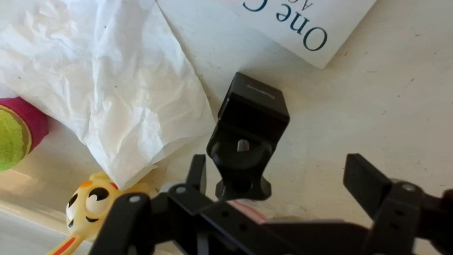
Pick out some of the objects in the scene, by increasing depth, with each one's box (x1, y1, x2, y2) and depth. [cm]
- white book: [213, 0, 375, 69], 20.6 cm
- yellow giraffe toy: [47, 172, 150, 255], 21.1 cm
- white crumpled tissue paper: [0, 0, 214, 189], 23.5 cm

